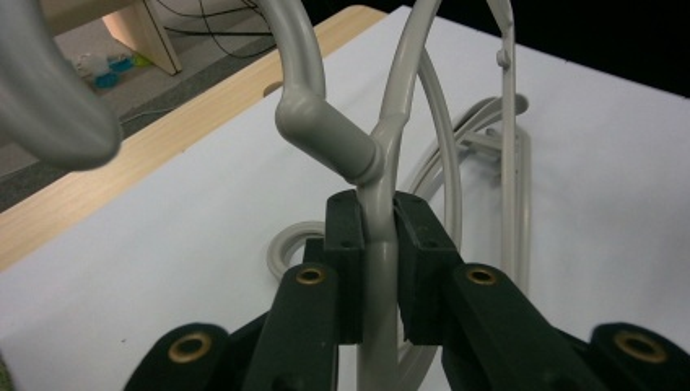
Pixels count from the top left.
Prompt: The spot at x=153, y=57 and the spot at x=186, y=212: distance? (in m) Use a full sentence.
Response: The Euclidean distance from the spot at x=153, y=57 to the spot at x=186, y=212 measures 1.572 m.

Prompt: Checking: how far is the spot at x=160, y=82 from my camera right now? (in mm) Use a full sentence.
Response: The spot at x=160, y=82 has a depth from the camera of 1538 mm.

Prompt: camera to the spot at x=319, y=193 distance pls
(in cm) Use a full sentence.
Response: The depth of the spot at x=319, y=193 is 33.9 cm.

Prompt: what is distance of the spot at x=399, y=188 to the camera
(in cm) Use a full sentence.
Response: The depth of the spot at x=399, y=188 is 33.1 cm.

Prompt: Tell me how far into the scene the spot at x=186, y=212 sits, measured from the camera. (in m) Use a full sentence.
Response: Relative to the camera, the spot at x=186, y=212 sits at a depth of 0.329 m.

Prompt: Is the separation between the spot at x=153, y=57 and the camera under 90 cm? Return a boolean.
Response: False

